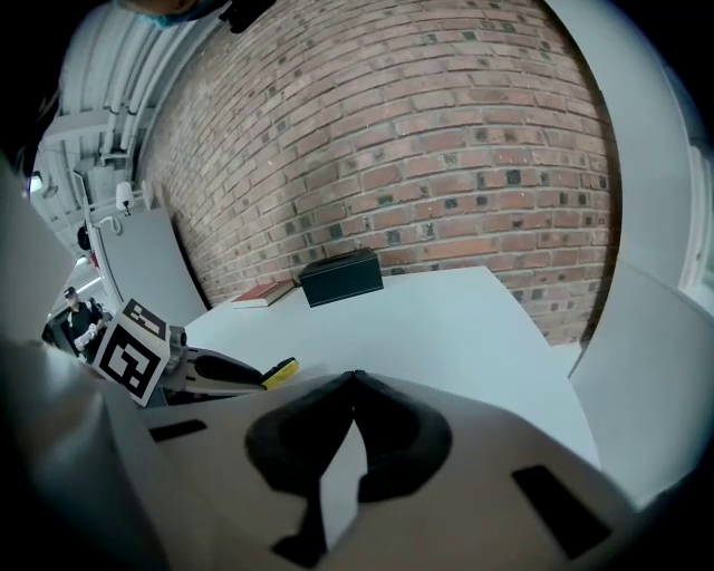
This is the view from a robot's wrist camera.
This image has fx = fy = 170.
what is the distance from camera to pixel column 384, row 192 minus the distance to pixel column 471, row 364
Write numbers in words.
Two hundred fifty-one millimetres
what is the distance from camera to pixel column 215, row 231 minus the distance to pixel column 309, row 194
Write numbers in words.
Two hundred ten millimetres
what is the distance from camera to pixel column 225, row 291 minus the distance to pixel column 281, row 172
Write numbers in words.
Four hundred eleven millimetres
